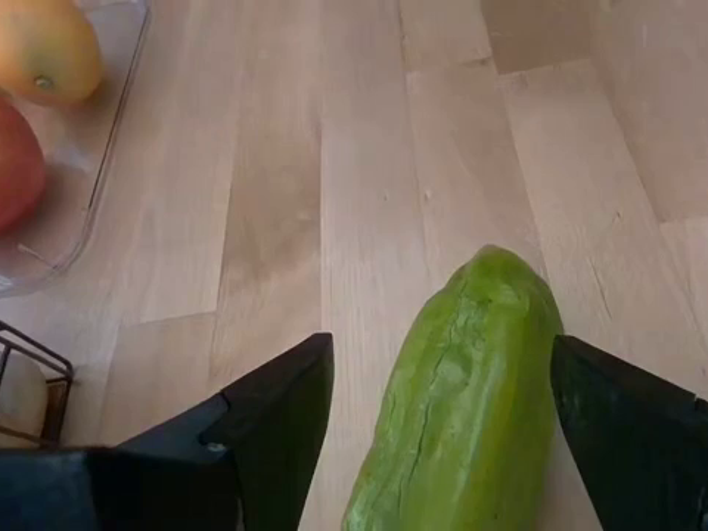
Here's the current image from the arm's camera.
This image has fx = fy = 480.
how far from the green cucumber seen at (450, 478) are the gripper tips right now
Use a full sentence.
The gap from the gripper tips to the green cucumber is around 3.3 cm.

